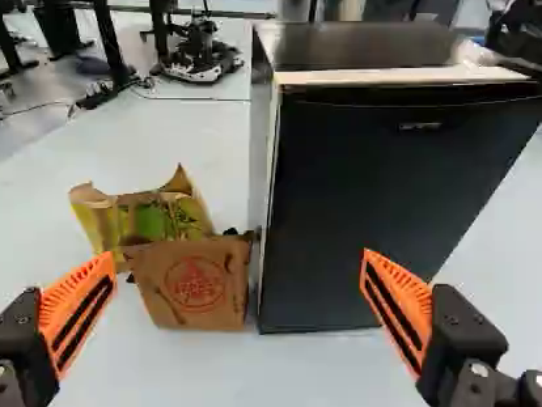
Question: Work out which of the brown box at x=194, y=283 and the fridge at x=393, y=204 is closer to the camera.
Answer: The fridge.

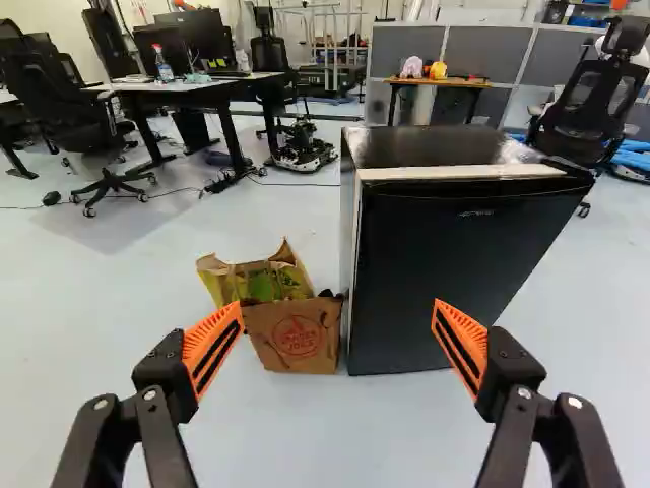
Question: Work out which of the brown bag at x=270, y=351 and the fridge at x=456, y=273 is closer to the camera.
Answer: The fridge.

